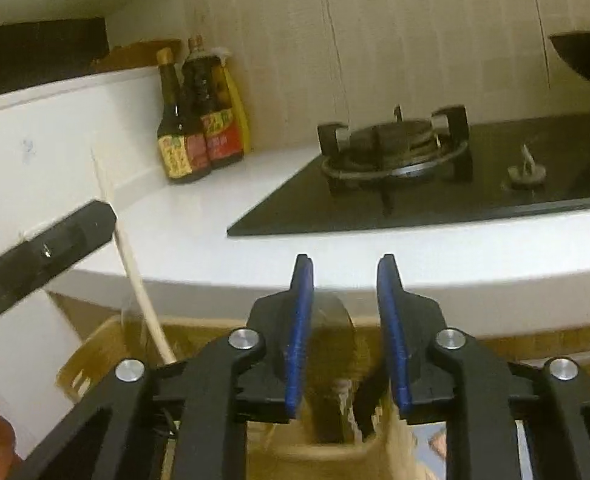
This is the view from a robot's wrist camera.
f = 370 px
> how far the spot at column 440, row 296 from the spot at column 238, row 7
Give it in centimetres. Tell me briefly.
Around 81.6cm, point to point.
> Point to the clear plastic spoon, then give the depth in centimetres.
This image doesn't seem to have a clear plastic spoon in it.
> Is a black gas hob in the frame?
yes
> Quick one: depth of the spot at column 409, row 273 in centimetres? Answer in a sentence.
I'd estimate 25.3cm.
